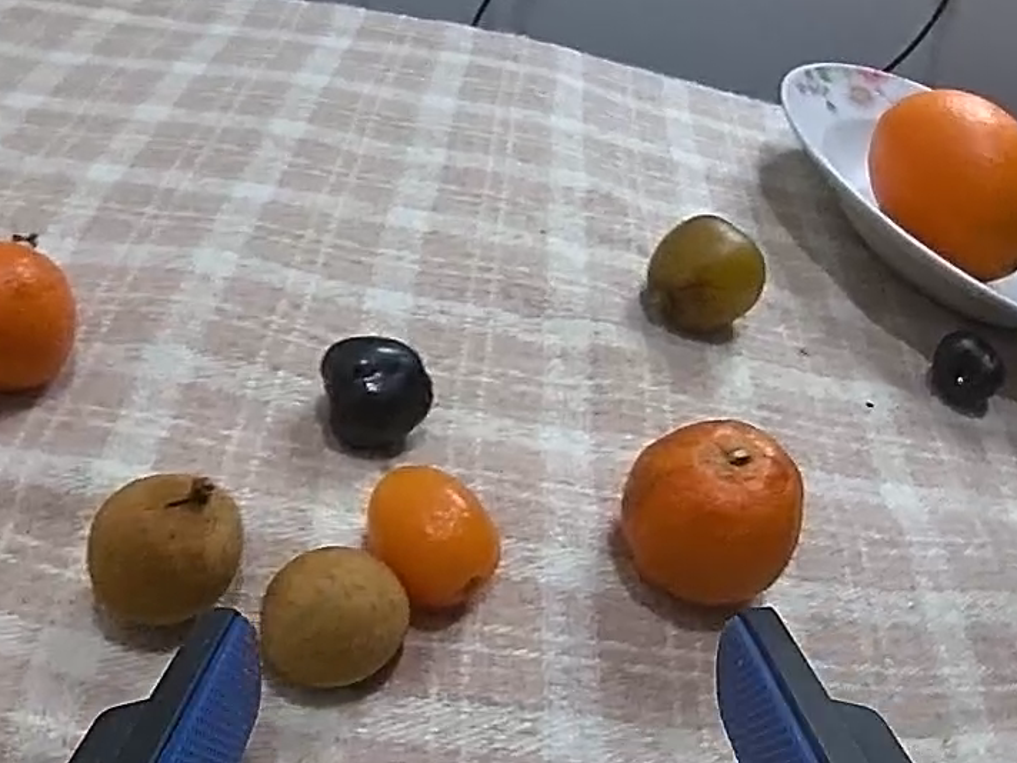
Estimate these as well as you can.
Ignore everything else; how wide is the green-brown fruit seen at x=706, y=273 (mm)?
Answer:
About 33 mm across.
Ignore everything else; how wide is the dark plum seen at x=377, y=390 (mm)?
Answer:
About 24 mm across.
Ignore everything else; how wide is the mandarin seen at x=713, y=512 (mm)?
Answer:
About 38 mm across.
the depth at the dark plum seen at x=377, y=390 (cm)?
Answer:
That's 18.7 cm.
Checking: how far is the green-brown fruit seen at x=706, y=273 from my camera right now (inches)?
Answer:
I'd say 9.3 in.
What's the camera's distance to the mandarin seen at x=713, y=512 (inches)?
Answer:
6.5 in from the camera.
